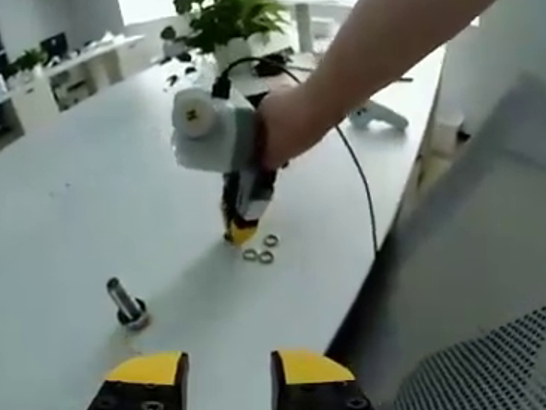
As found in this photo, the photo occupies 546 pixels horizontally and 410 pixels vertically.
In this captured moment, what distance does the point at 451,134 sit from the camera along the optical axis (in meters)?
2.003

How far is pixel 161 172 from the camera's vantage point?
0.552 metres

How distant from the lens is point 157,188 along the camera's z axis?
1.686 ft

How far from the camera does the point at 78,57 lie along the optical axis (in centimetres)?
269.0

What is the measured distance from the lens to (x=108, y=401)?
2.65 inches

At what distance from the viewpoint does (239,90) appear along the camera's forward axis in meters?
0.878

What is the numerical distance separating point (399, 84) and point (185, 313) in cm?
86.4

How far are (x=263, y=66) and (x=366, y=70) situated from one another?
82.4 centimetres

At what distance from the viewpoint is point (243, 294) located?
340 millimetres

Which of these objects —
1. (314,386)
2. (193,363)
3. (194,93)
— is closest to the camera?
(314,386)

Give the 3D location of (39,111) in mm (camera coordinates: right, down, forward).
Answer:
(-2207, -945, 2338)

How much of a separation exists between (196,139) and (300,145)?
96mm

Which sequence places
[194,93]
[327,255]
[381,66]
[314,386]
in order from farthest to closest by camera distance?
[327,255]
[194,93]
[381,66]
[314,386]

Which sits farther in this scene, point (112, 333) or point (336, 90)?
point (112, 333)

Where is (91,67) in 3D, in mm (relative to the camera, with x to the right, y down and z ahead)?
(-2130, -1709, 3113)

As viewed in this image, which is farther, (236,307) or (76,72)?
(76,72)

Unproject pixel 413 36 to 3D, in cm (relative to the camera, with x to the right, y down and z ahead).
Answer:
(11.3, -12.7, 20.1)

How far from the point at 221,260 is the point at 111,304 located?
0.488 ft

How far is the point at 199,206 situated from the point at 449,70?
7.311ft

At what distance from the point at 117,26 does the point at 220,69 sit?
13.104 feet

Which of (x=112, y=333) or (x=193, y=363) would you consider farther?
(x=112, y=333)

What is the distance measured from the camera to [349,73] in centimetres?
23.8

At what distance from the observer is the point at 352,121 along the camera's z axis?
2.093 feet
